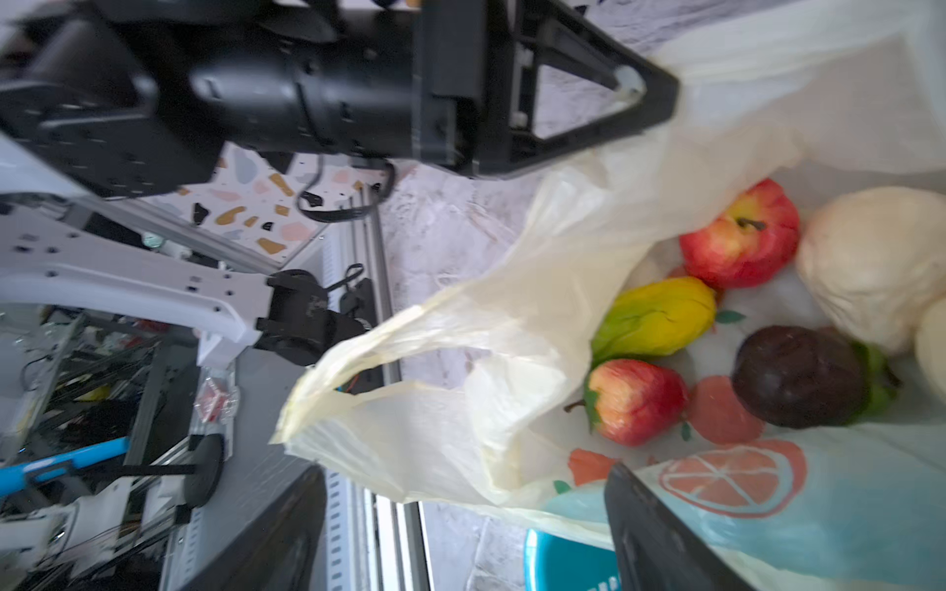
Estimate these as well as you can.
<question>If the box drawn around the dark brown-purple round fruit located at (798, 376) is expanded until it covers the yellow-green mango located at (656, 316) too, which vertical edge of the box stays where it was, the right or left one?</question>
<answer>right</answer>
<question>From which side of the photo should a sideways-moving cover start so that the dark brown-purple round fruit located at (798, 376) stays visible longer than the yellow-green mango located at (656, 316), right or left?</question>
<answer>left</answer>
